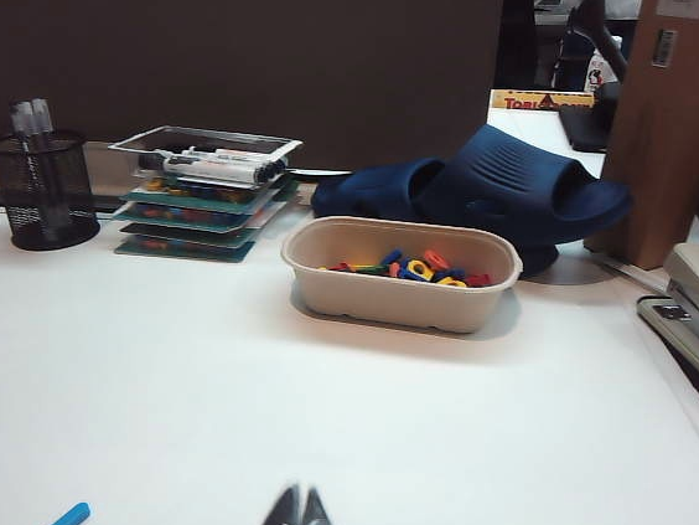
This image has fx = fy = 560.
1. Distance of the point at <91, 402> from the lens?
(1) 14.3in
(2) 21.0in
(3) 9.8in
(1)
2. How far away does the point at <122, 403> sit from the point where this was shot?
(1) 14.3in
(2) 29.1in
(1)
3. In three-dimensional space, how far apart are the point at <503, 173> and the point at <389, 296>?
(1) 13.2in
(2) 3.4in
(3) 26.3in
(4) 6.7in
(4)
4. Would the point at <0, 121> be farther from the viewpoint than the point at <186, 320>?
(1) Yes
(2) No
(1)
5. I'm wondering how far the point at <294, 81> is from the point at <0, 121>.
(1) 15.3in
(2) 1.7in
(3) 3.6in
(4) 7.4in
(1)
